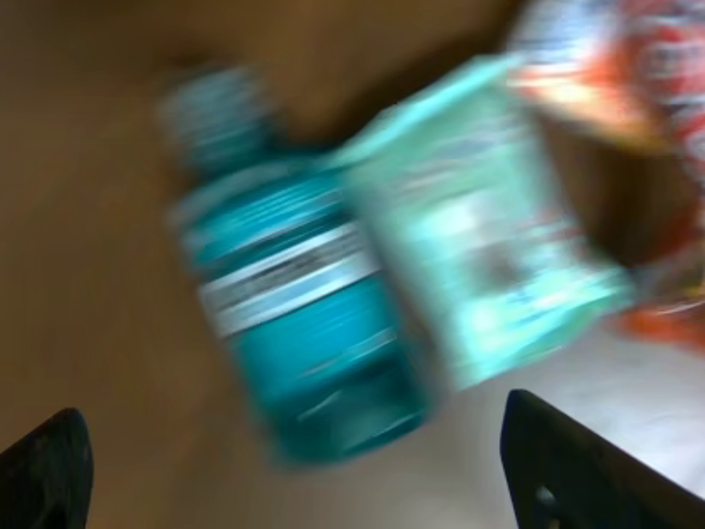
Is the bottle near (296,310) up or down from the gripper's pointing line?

You'd move down.

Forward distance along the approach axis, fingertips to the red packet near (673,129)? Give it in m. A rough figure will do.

0.15 m forward.

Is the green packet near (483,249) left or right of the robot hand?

I'd say right.

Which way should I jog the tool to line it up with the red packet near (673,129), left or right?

For the red packet near (673,129), it's right.

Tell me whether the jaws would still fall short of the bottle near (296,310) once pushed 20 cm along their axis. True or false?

false

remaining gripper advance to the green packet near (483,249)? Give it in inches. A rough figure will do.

5 in forward.

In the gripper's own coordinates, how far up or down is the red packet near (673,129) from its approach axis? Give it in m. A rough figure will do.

You'd move 0.02 m up.

